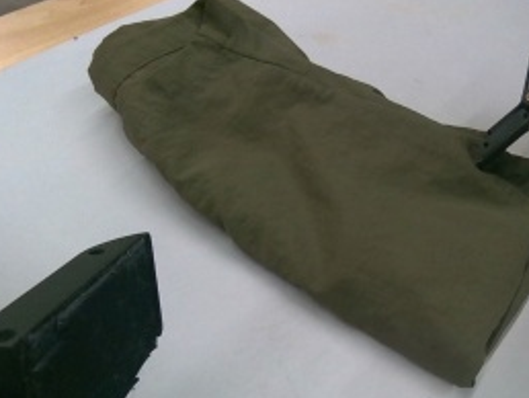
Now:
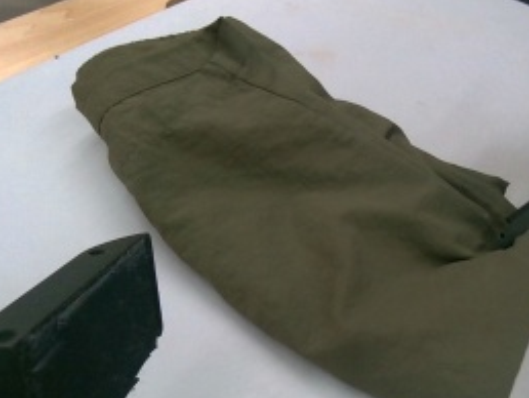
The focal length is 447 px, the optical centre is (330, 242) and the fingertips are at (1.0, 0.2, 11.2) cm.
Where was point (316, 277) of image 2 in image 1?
[316, 219]
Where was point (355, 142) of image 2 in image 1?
[335, 97]
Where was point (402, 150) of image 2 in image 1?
[380, 104]
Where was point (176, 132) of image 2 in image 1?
[180, 101]
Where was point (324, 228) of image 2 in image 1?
[321, 177]
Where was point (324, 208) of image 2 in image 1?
[320, 160]
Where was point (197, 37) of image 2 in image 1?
[188, 12]
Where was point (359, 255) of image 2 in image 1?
[354, 200]
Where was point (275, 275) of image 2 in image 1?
[281, 220]
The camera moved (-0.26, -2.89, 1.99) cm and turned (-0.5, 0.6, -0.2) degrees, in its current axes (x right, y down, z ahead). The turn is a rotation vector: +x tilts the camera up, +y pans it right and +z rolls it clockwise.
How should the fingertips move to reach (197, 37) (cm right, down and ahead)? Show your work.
In image 1: (188, 12)
Lens distortion: small
Corrected for the turn = (188, 12) rotated by (0.5, -0.6, 0.2) degrees = (183, 6)
Disparity in y = 6 - 37 = -31 px
Pixels from centre = 6 - 242 = -236 px
Depth = (focal length * move down - pixels from centre * move ahead) / disparity = (447 * (-2.89) - (-236) * 1.99) / (-31) = (-1291.83 - (-469.64)) / (-31) = -822.19 / (-31) = 26.5 cm
Right of the camera = (x - centre x) * depth / focal length = (197 - 330) * 26.5 / 447 = -7.9 cm
Down from the camera = (y - centre y) * depth / focal length = (37 - 242) * 26.5 / 447 = -12.2 cm
Offset = (right, down, depth) - fingertips = (-7.9, -12.2, 26.5) - (1.0, 0.2, 11.2) = (-8.9, -12.4, 15.3) cm
Between the fingers? no
